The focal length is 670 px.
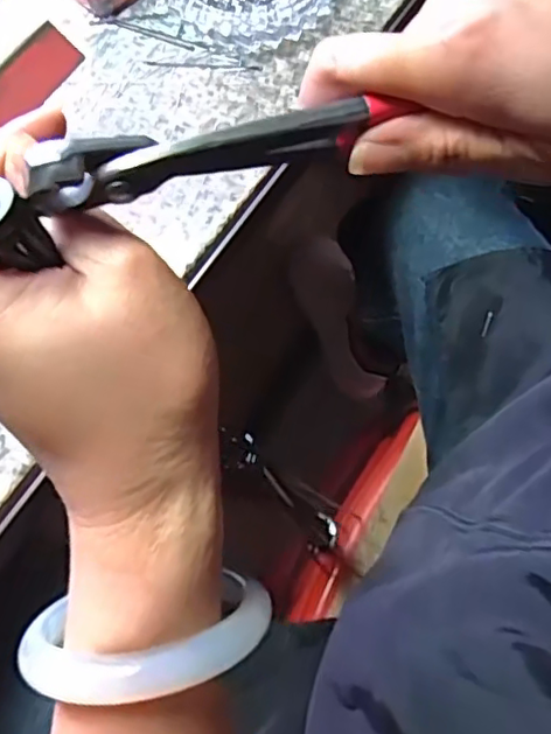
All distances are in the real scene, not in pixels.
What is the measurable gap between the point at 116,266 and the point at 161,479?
56 mm

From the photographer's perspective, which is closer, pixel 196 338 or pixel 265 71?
pixel 196 338

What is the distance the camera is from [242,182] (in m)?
0.410

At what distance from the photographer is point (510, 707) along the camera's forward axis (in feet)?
0.791

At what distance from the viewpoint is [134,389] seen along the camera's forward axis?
0.179 metres

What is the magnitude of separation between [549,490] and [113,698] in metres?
0.233

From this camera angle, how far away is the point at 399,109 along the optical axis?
0.579 ft

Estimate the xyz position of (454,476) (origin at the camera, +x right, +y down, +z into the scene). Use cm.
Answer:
(11.4, 6.2, 46.6)

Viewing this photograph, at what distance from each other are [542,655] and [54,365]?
0.179 meters

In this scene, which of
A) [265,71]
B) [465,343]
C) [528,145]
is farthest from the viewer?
[465,343]

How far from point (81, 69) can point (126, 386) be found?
0.352 metres

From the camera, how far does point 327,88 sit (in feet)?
0.589

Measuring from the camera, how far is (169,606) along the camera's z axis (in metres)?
0.194

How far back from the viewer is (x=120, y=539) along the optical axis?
7.58 inches

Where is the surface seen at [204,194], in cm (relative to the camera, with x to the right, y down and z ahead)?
(-4.5, -11.0, 41.2)

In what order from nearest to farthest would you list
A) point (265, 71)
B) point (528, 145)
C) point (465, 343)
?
point (528, 145) → point (265, 71) → point (465, 343)

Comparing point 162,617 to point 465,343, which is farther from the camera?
point 465,343

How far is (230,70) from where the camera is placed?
43.0 centimetres

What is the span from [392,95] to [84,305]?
100 mm

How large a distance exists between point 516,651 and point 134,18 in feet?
1.423

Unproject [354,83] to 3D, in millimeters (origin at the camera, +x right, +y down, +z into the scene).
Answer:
(22, -79, 174)

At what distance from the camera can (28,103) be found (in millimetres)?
431
